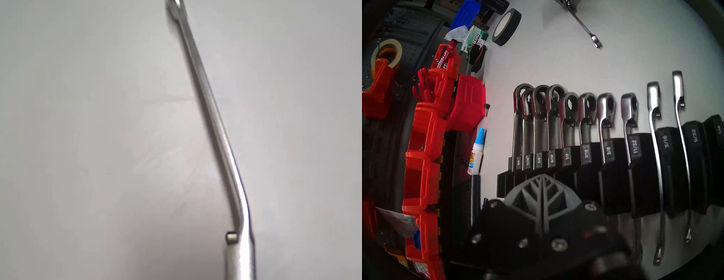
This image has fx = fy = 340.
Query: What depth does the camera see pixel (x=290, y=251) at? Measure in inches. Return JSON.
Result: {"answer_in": 4.4}
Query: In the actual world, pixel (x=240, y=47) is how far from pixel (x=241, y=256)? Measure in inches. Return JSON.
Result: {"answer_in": 3.1}
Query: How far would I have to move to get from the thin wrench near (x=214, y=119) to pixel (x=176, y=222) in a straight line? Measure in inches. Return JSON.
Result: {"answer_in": 1.5}
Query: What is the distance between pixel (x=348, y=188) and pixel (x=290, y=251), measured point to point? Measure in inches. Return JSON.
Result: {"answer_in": 1.3}
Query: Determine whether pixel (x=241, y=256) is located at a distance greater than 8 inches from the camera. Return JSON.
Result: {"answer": false}
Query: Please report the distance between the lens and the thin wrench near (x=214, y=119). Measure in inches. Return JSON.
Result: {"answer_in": 4.9}
